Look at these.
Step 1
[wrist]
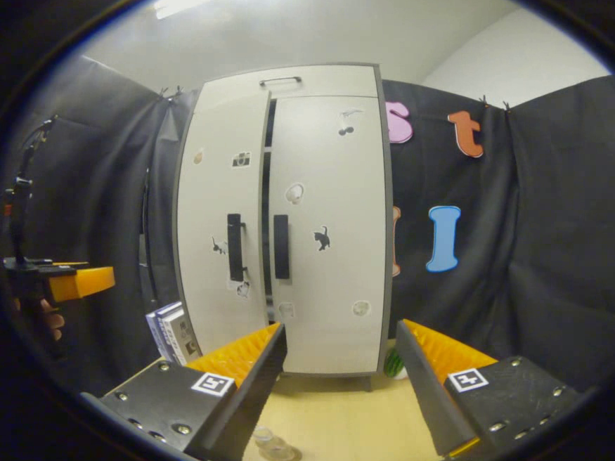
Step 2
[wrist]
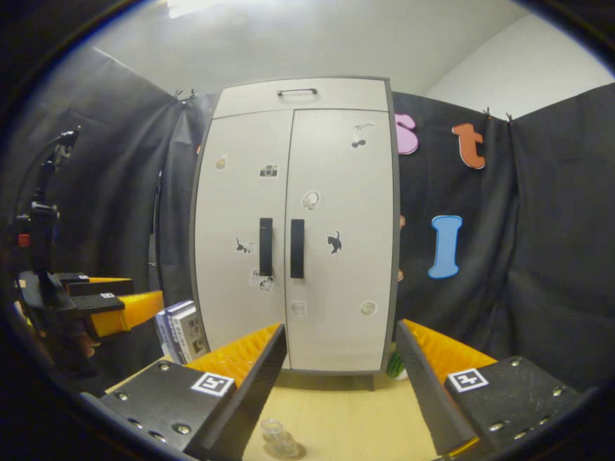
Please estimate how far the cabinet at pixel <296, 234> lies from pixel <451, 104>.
113.7 cm
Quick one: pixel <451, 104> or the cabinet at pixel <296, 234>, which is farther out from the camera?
Pixel <451, 104>
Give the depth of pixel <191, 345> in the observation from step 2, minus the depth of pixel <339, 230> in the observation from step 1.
15.5 cm
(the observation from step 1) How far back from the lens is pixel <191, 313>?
51.7 cm
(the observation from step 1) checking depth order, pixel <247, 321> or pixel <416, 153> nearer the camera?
Pixel <247, 321>
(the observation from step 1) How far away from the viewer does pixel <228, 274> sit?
49.9 cm
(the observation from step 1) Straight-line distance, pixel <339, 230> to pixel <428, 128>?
75.7 cm
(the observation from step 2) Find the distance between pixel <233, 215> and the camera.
54.3 cm
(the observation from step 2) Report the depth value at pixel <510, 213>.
77.1 cm
